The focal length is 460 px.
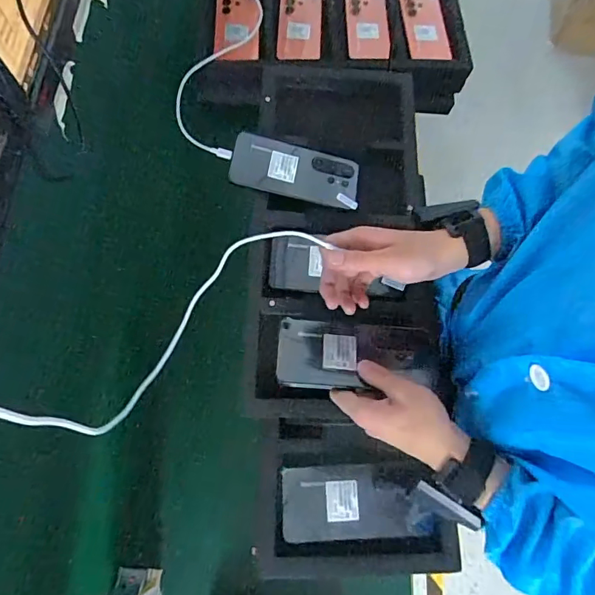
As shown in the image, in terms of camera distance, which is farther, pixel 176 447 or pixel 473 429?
pixel 176 447

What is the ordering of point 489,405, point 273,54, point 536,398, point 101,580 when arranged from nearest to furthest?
point 536,398 → point 489,405 → point 101,580 → point 273,54

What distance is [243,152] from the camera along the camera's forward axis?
599mm

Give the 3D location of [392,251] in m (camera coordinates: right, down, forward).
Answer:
(0.090, -0.045, 0.434)

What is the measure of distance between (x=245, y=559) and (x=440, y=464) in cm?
40.4

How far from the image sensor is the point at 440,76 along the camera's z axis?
0.772m

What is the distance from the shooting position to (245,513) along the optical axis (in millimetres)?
710

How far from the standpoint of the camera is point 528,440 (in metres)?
0.372

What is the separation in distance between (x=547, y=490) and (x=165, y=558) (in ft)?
1.736

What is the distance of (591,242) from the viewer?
31.8 centimetres

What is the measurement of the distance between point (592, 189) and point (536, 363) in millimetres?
134

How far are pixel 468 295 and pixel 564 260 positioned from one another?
154mm

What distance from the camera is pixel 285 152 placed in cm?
60.9

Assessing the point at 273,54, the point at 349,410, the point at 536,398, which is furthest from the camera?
the point at 273,54

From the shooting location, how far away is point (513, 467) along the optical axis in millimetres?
401

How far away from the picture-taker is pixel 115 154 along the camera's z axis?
1.789ft

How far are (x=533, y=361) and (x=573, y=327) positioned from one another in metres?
0.042

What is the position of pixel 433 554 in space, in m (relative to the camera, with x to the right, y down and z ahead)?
(0.149, 0.278, 0.526)

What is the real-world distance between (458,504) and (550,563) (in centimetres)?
8.6

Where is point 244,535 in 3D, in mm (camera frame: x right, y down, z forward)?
(-75, 338, 700)

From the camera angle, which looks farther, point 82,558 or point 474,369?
point 82,558

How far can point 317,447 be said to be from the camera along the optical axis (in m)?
0.560

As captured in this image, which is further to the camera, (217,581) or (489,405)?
(217,581)
